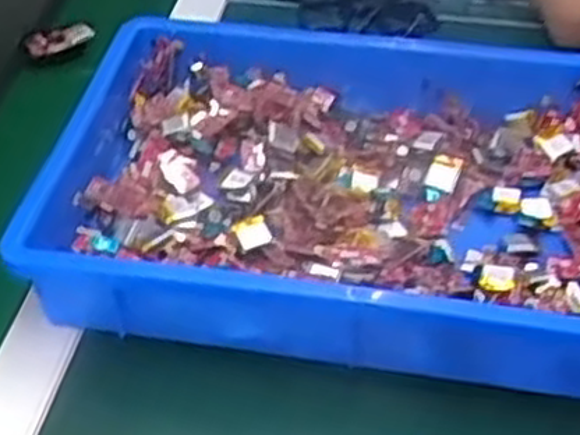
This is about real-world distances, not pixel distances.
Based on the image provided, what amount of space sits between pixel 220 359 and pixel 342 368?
0.216 ft

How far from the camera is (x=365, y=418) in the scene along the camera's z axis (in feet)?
1.764

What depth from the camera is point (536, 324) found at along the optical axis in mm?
474

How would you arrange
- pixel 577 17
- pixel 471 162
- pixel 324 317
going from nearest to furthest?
pixel 324 317
pixel 471 162
pixel 577 17

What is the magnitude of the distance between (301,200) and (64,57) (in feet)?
0.945

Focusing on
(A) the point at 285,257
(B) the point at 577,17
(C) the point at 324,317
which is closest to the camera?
(C) the point at 324,317

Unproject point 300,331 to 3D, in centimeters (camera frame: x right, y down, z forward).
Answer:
(0.5, 5.8, 50.6)

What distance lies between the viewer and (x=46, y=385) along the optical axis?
1.707 ft

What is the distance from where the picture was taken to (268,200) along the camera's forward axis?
0.585 meters

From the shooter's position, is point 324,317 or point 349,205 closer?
point 324,317

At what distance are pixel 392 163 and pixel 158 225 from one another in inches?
6.16

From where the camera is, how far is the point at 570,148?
64.9 centimetres

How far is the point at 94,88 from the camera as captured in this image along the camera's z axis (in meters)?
0.704

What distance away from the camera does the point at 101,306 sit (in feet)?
1.702

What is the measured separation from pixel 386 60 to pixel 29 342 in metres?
0.291

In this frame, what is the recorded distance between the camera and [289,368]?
1.760 feet

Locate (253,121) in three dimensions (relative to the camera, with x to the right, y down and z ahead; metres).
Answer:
(-0.024, -0.061, 0.651)

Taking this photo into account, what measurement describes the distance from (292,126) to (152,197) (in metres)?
0.108

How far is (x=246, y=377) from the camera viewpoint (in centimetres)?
54.2

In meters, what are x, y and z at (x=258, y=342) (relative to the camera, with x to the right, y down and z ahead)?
(-0.017, 0.066, 0.527)

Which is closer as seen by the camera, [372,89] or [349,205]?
[349,205]

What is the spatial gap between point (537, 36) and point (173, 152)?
0.340m

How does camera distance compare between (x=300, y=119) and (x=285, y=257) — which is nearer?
(x=285, y=257)
